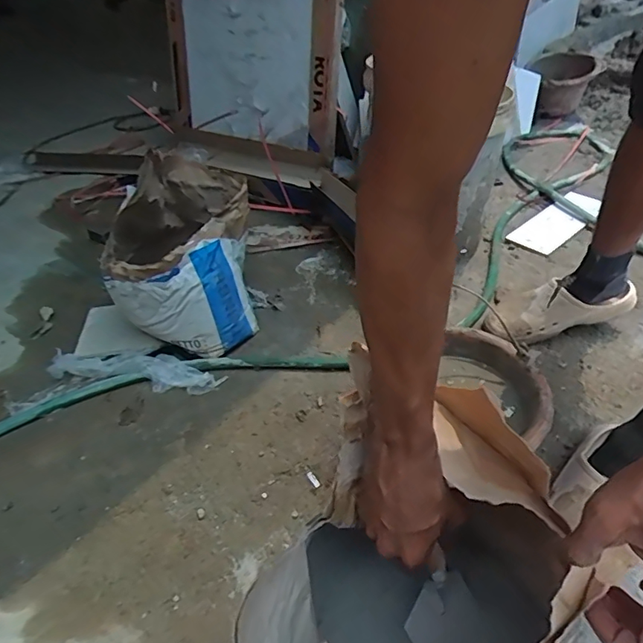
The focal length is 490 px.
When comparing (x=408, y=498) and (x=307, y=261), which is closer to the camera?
(x=408, y=498)

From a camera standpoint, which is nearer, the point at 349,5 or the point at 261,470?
the point at 261,470

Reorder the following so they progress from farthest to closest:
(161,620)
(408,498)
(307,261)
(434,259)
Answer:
1. (307,261)
2. (161,620)
3. (408,498)
4. (434,259)

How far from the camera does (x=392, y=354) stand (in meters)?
0.39

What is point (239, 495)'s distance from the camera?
751mm

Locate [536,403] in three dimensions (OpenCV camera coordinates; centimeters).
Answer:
(28.8, 11.0, 65.7)

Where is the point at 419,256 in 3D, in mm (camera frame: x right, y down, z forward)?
(71, -47, 354)

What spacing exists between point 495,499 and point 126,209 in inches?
32.03

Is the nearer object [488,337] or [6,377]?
[488,337]

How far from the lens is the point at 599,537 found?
30.3 centimetres

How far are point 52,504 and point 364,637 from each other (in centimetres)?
50.2

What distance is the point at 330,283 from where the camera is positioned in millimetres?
1147

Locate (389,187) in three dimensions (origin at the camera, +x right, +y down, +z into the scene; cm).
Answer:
(4.6, -9.1, 33.1)

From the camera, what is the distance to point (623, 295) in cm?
92.4

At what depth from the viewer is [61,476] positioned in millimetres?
789

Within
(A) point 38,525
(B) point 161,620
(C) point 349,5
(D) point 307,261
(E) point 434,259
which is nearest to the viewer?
(E) point 434,259

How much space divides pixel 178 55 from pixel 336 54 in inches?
19.36

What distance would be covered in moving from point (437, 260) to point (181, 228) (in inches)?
33.06

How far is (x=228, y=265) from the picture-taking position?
37.65 inches

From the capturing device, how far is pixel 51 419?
34.37 inches

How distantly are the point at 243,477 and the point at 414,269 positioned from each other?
21.19 inches

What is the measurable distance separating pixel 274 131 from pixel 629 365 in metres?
1.13

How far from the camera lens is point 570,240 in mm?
1205
